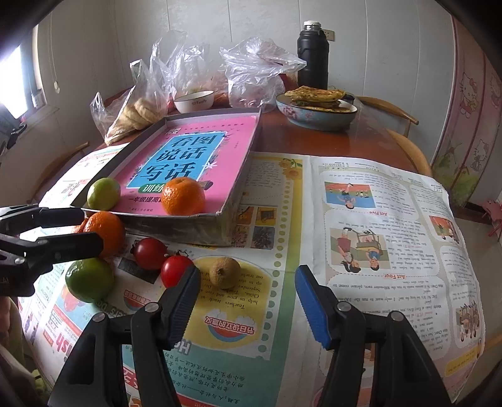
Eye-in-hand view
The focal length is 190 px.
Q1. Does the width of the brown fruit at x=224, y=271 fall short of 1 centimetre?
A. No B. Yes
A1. A

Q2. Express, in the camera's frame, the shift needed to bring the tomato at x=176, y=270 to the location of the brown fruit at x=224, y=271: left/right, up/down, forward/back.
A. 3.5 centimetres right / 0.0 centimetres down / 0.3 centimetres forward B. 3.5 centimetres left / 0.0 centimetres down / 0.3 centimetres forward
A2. A

